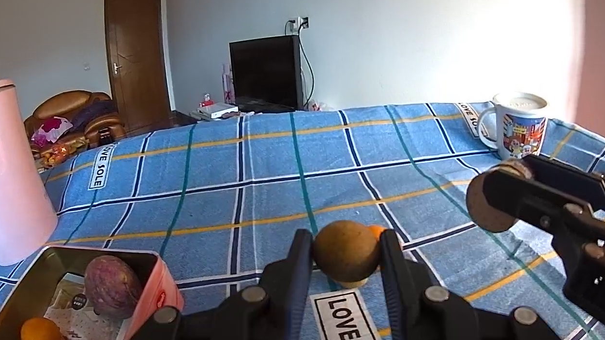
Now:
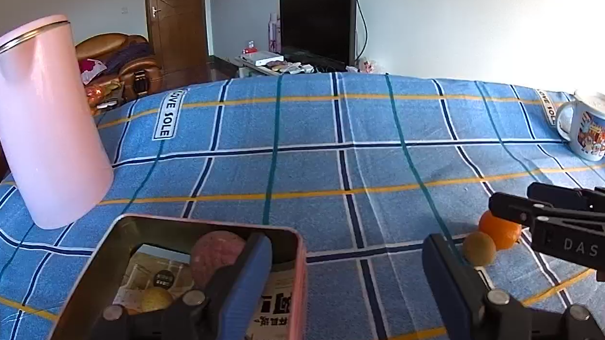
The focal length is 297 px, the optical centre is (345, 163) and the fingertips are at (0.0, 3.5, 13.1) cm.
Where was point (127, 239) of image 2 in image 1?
[53, 268]
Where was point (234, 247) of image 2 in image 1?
[111, 267]
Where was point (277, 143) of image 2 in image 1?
[186, 186]
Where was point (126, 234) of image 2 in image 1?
[52, 264]
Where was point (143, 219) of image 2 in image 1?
[60, 249]
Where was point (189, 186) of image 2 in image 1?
[111, 228]
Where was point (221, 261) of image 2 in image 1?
[100, 277]
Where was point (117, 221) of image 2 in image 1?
[42, 252]
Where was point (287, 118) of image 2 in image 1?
[195, 163]
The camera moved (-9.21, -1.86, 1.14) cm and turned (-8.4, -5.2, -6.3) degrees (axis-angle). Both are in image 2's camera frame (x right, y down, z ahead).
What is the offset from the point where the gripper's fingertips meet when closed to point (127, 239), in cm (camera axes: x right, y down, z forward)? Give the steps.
Match in image 1: (53, 268)
Lens distortion: too large to triangulate
Estimated depth ≈ 18.2 cm
Right of the camera ≈ -17.3 cm
Down from the camera ≈ 6.0 cm
From the fingertips = (right, down, depth) - fingertips = (-17.3, 6.0, 18.2) - (0.0, 3.5, 13.1) = (-17.3, 2.5, 5.1) cm
If I closed now, would that point be between the fingertips? no
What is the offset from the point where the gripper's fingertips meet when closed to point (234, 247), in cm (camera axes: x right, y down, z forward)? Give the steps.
Match in image 1: (111, 267)
Lens distortion: too large to triangulate
Estimated depth ≈ 16.3 cm
Right of the camera ≈ -6.6 cm
Down from the camera ≈ 5.0 cm
From the fingertips = (right, down, depth) - fingertips = (-6.6, 5.0, 16.3) - (0.0, 3.5, 13.1) = (-6.6, 1.5, 3.2) cm
If I closed now, would that point be between the fingertips? no
